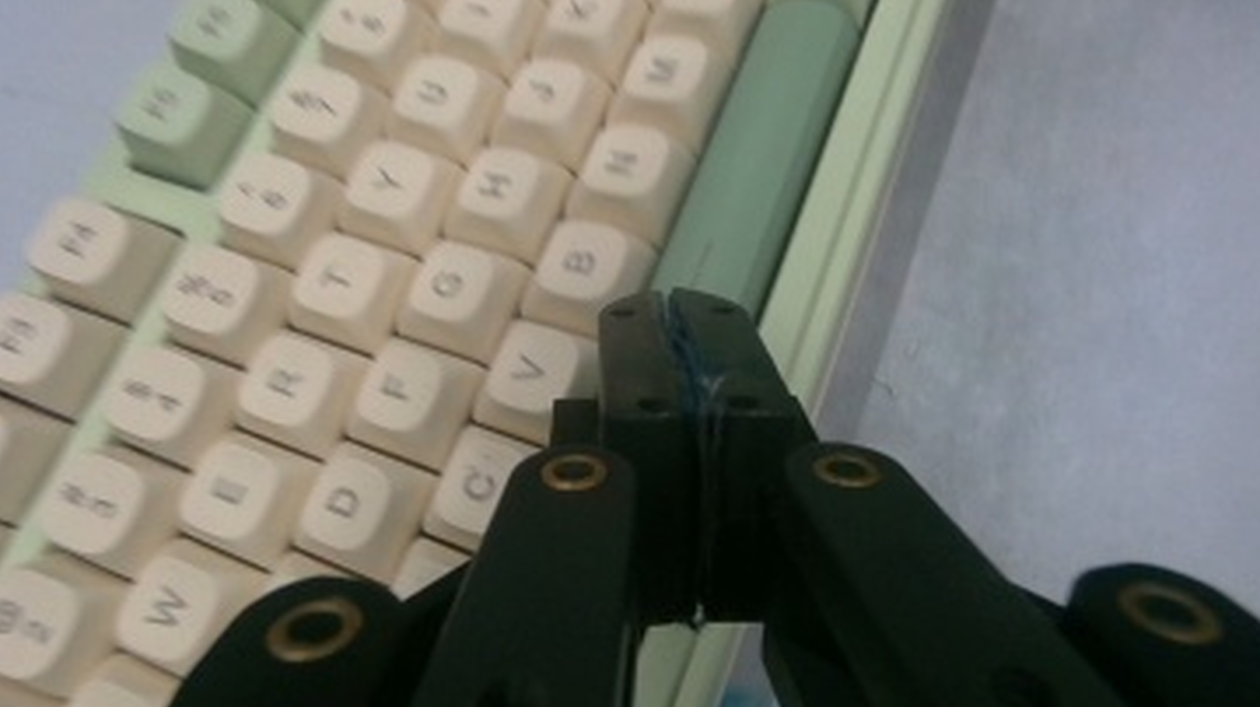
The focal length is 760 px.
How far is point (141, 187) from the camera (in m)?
0.141
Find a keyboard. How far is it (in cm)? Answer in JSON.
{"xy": [418, 166], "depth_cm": 12.8}
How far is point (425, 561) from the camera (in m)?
0.108
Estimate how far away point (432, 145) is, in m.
0.132
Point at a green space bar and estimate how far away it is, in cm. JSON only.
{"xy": [726, 239], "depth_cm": 11.7}
